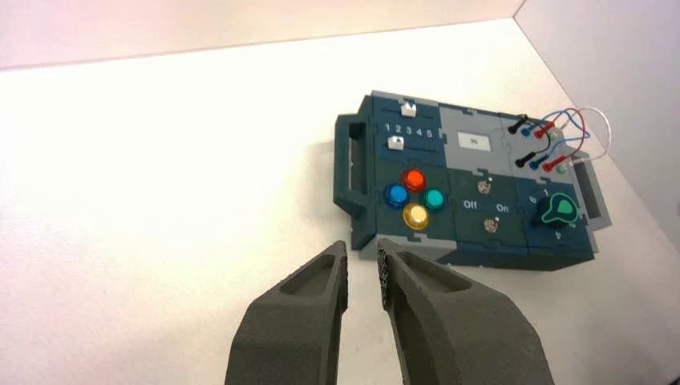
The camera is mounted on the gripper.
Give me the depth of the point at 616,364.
49.3 cm.

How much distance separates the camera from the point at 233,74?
55.3 cm.

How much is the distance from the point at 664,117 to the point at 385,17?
51.3 cm.

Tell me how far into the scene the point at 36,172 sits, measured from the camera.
42.5 cm.

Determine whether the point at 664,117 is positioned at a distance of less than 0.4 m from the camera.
No.

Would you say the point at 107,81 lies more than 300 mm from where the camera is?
Yes.

